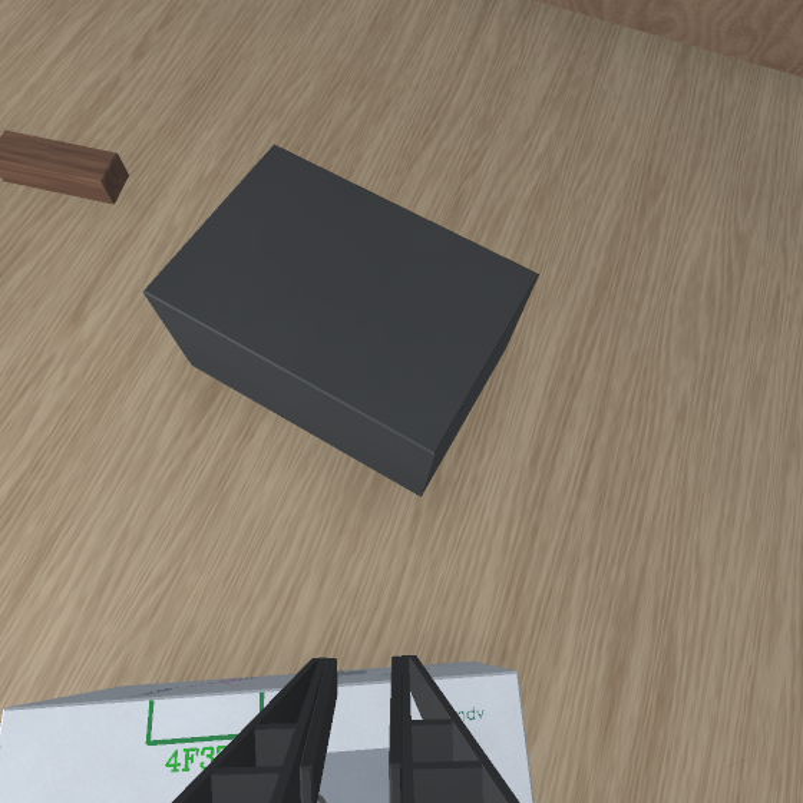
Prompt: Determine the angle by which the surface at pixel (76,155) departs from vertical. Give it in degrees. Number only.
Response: 90

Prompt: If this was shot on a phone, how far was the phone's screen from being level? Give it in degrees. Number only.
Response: 22

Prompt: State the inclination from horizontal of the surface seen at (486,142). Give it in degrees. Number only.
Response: 0

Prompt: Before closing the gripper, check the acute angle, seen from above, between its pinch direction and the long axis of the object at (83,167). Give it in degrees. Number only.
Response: 14

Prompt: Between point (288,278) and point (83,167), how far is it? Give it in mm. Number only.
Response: 187

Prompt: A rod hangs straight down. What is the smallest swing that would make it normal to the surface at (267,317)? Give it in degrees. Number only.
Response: 0

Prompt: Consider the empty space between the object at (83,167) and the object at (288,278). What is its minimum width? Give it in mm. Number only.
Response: 109

